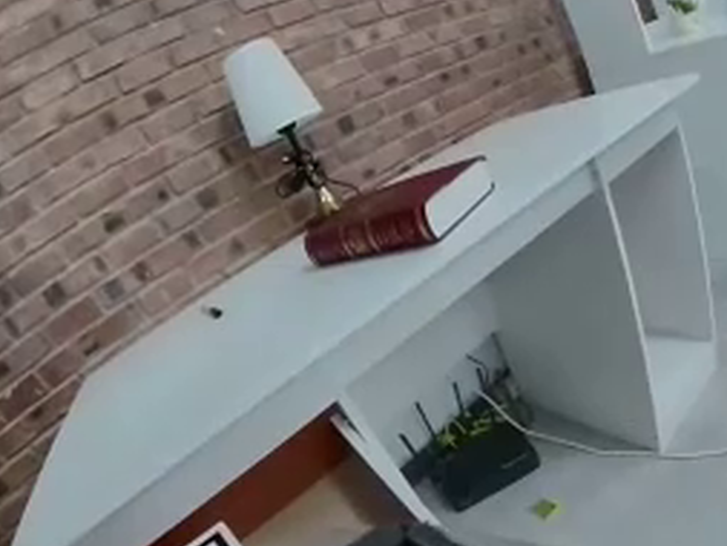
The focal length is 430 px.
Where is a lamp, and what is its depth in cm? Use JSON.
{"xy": [274, 102], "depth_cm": 73.1}
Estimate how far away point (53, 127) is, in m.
0.657
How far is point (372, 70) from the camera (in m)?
0.993
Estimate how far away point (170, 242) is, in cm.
81.4
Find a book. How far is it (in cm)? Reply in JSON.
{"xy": [403, 214], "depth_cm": 45.3}
